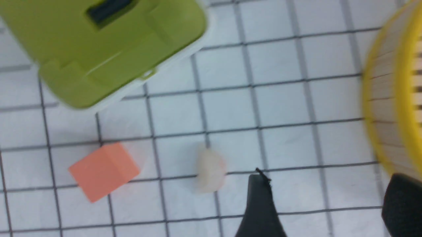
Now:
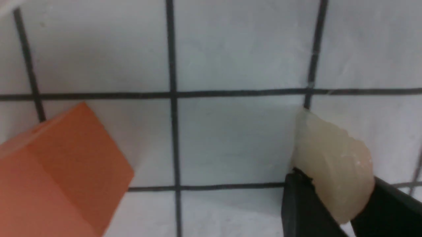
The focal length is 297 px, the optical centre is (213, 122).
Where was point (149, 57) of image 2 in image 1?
[137, 134]
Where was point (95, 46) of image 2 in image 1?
[117, 132]
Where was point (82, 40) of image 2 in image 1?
[112, 130]
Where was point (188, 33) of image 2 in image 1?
[151, 124]
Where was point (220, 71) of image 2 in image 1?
[164, 137]
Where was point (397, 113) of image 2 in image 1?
[240, 149]
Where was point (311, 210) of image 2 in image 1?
on the gripper
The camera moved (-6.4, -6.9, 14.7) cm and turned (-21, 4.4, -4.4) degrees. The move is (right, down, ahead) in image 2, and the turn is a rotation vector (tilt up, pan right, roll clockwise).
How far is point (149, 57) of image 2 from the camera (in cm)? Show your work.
Match in image 1: (137, 134)
Lens distortion: small
With the camera's turn undone = (137, 134) rotated by (21, -4.4, 4.4) degrees = (110, 13)
Disparity in y = 13 - 57 = -44 px
Pixels from centre = 13 - 122 = -109 px
Depth = (focal length · move down - pixels from centre · move ahead) / disparity = (297 · (-6.9) - (-109) · 14.7) / (-44) = (-2049.3 - (-1602.3)) / (-44) = -447 / (-44) = 10.2 cm
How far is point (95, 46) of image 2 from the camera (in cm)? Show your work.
Match in image 1: (117, 132)
Lens distortion: small
With the camera's turn undone = (117, 132) rotated by (21, -4.4, 4.4) degrees = (88, 9)
Disparity in y = 9 - 46 = -37 px
Pixels from centre = 9 - 122 = -113 px
Depth = (focal length · move down - pixels from centre · move ahead) / disparity = (297 · (-6.9) - (-113) · 14.7) / (-37) = (-2049.3 - (-1661.1)) / (-37) = -388.2 / (-37) = 10.5 cm
